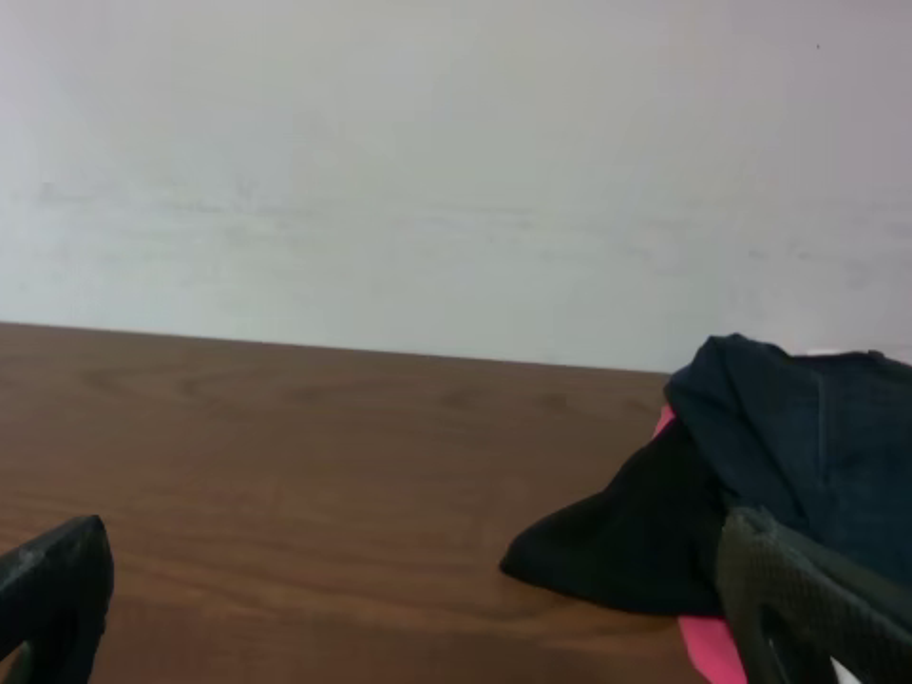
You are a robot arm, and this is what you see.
**Question:** How far must the jaws travel forward to reach the level of the black garment at pixel x=618, y=551?
a. 60in b. 8in c. 16in d. 31in
**Answer:** b.

**Question:** Before grasping the black garment at pixel x=618, y=551, does the gripper need to go left?
a. Yes b. No
**Answer:** b.

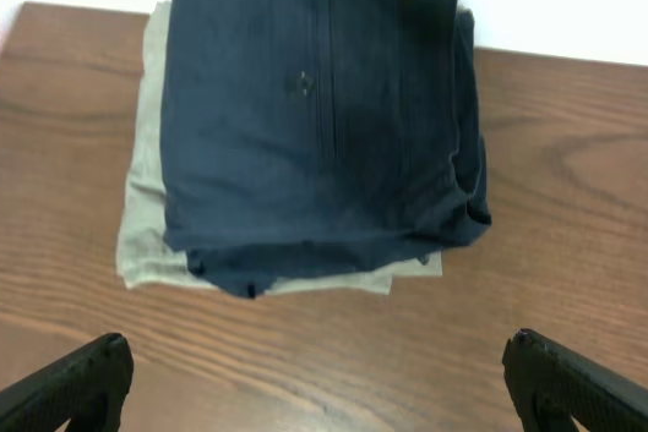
**Question:** How far must the jaws travel forward to reach the level of the black garment at pixel x=322, y=146?
a. 8in b. 19in
**Answer:** a.

**Question:** Before grasping the khaki garment at pixel x=151, y=264, does the gripper need to go left?
a. No b. Yes
**Answer:** b.

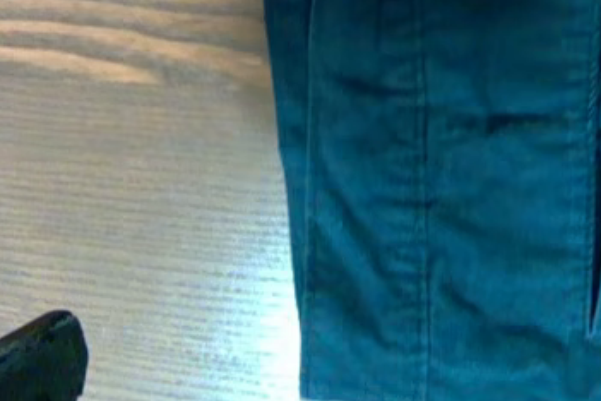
**Question:** How far must the jaws travel forward to reach the level of the dark navy shorts at pixel x=579, y=9?
a. 8in b. 3in c. 5in d. 12in
**Answer:** c.

**Question:** Before grasping the dark navy shorts at pixel x=579, y=9, does the gripper need to go left?
a. Yes b. No
**Answer:** b.

